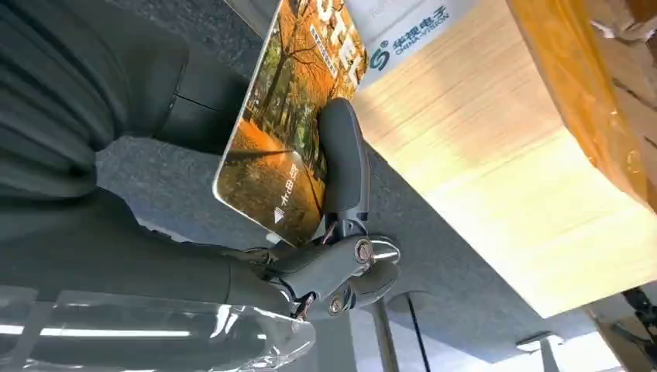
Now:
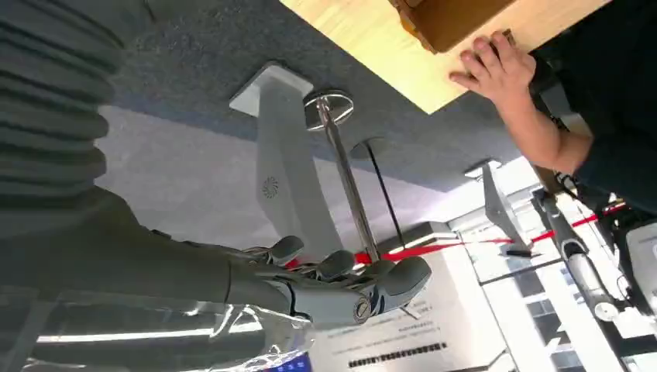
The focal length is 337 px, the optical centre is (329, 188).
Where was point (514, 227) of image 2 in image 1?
out of view
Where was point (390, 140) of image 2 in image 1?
[434, 296]
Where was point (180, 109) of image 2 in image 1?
[214, 234]
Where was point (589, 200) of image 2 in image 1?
out of view
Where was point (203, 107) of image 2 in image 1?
[239, 235]
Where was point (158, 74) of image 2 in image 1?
[201, 197]
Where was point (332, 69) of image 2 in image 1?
[383, 215]
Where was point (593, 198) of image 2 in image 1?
out of view
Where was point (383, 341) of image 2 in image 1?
out of view
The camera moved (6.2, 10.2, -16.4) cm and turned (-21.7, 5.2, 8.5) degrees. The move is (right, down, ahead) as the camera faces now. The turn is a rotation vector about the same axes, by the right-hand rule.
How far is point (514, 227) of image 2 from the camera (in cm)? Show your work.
Match in image 1: out of view, so can't triangulate
Estimated depth ≈ 309.5 cm
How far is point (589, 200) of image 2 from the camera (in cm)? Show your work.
Match in image 1: out of view, so can't triangulate
Estimated depth ≈ 152.3 cm
